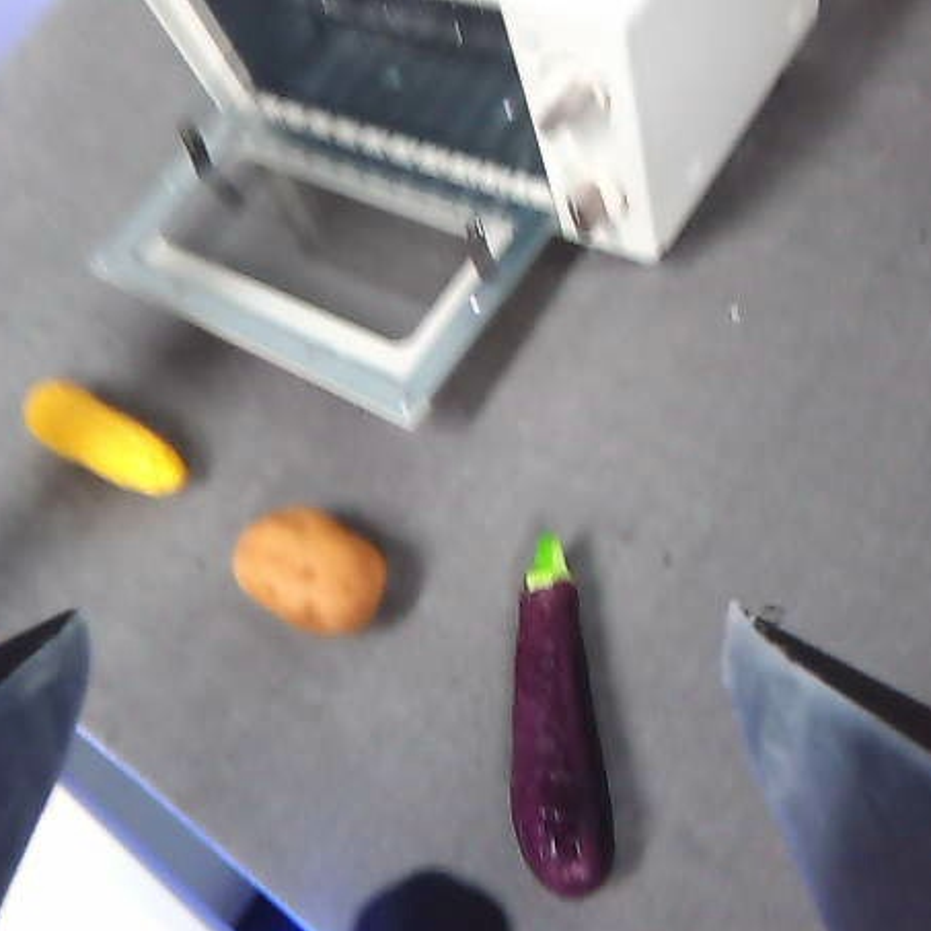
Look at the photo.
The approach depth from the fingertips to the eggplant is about ten inches.
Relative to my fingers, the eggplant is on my right.
